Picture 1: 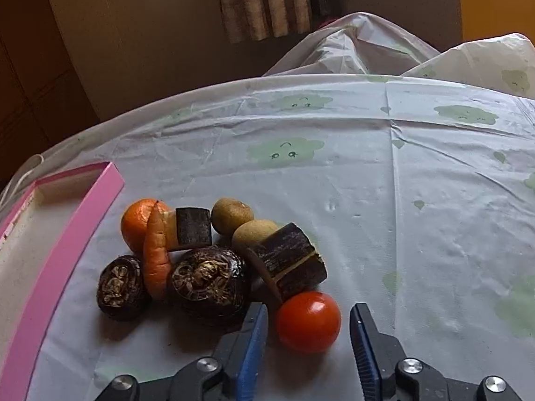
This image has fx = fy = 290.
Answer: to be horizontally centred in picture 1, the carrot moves right.
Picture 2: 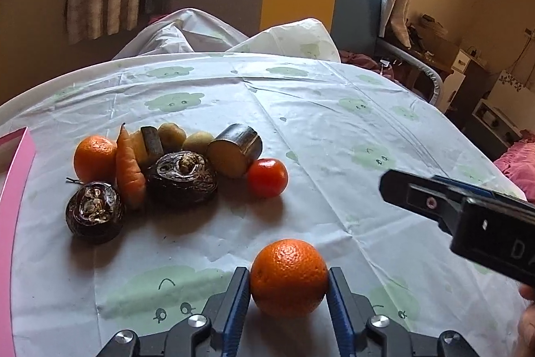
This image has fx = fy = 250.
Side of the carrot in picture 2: left.
